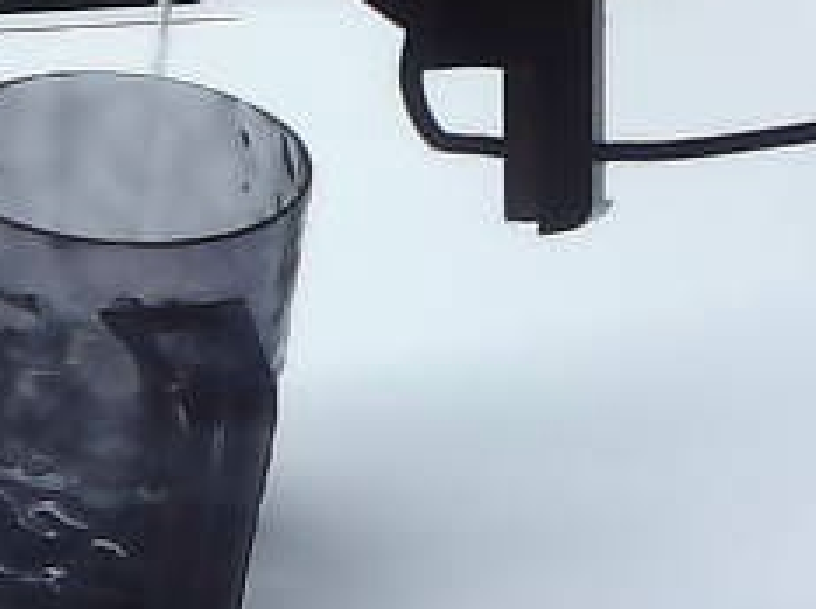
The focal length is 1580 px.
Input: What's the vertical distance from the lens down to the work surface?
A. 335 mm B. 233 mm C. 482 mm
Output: B
